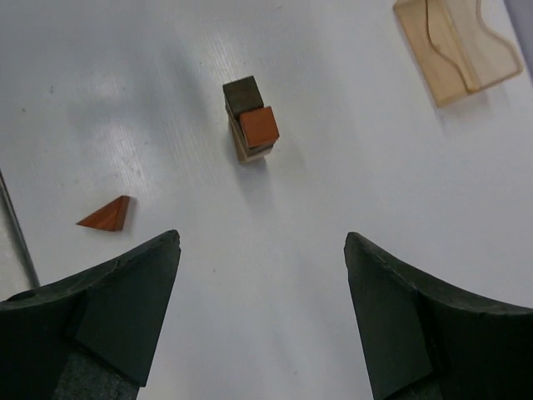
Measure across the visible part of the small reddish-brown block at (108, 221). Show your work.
True size ~ 3.0 cm
Edges: (101, 208), (115, 231)
Size in pixels = sqrt((115 - 101)**2 + (231 - 208)**2) = 27 px
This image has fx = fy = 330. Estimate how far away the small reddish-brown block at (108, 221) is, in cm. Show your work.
Distance from the camera = focal length * true size / size in pixels = 330 * 3.0 / 27 = 36.7 cm
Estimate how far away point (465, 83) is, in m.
0.445
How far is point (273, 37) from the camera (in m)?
0.421
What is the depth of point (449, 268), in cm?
43.2
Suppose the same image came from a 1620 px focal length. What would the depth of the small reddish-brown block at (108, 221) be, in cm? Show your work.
Distance from the camera = focal length * true size / size in pixels = 1620 * 3.0 / 27 = 180.0 cm
